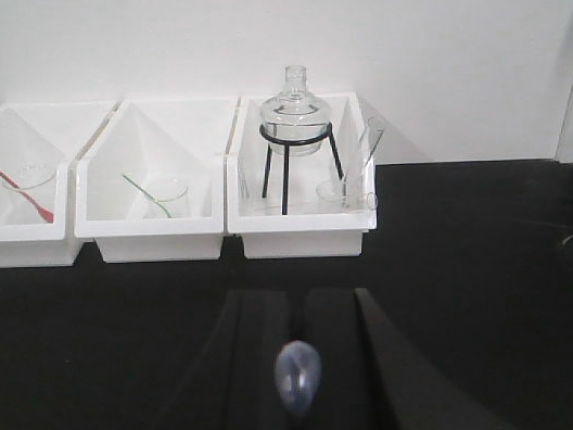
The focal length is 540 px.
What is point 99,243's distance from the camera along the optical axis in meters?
0.580

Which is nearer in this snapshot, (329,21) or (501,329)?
(501,329)

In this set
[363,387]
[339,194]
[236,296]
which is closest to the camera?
[363,387]

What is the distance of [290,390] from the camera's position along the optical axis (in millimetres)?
86

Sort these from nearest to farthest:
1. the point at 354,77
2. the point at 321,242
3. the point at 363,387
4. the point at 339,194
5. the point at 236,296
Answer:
1. the point at 363,387
2. the point at 236,296
3. the point at 321,242
4. the point at 339,194
5. the point at 354,77

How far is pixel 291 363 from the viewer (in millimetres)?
91

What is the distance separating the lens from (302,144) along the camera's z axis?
55.7cm

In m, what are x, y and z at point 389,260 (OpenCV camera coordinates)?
(0.111, 0.049, 0.583)

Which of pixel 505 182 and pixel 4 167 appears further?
pixel 505 182

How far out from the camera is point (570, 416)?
16.48 inches

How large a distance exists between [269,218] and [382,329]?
44.6 cm

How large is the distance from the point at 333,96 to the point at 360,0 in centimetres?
12.3

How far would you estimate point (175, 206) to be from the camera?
61.4 cm

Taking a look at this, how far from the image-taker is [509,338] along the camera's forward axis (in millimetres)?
485

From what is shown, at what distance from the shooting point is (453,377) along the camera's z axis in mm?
454

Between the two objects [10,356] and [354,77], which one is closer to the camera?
[10,356]

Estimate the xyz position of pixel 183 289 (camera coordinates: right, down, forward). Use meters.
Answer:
(-0.105, 0.076, 0.557)

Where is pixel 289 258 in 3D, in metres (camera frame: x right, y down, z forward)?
(0.003, 0.048, 0.591)

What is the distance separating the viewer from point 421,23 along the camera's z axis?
650 millimetres

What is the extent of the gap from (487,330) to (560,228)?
0.202m

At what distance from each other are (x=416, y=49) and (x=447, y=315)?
1.128 ft

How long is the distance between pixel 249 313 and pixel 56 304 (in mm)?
499

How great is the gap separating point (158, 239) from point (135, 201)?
0.377 ft
